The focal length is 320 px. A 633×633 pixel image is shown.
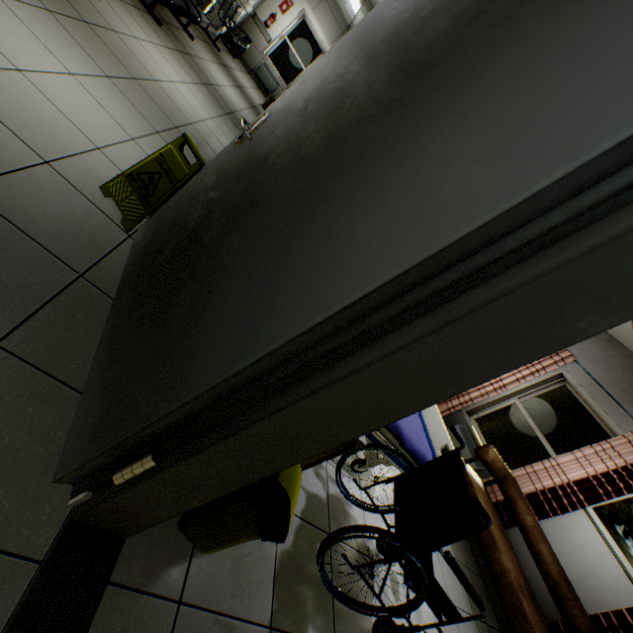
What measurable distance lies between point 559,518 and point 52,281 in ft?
18.7

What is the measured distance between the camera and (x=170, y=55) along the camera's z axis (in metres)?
4.38

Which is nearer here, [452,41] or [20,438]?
[452,41]

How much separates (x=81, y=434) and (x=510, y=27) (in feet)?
5.49

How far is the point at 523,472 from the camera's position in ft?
14.5

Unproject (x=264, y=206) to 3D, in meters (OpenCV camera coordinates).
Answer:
(-0.18, -0.37, 1.07)

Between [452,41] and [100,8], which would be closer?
[452,41]

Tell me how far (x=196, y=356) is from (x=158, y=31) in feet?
19.2

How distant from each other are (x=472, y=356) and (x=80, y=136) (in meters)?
2.54

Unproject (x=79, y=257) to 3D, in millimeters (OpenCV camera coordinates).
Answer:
(-1147, -285, 1532)

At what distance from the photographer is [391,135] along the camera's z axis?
2.74 feet

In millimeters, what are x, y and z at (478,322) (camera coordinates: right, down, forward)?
(298, 12, 584)

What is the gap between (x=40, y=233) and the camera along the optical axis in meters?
1.42

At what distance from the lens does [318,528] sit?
1.98 metres

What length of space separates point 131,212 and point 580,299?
213 centimetres

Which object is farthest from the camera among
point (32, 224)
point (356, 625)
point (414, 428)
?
point (414, 428)

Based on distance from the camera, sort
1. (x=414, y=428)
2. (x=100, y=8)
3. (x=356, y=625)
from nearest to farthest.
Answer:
(x=356, y=625) → (x=414, y=428) → (x=100, y=8)

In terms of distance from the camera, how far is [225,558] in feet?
4.50

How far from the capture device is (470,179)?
0.61m

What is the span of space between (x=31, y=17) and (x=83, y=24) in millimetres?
753

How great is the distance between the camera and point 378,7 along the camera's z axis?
1.36 metres

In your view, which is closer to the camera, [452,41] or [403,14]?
[452,41]

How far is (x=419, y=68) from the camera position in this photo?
92 cm
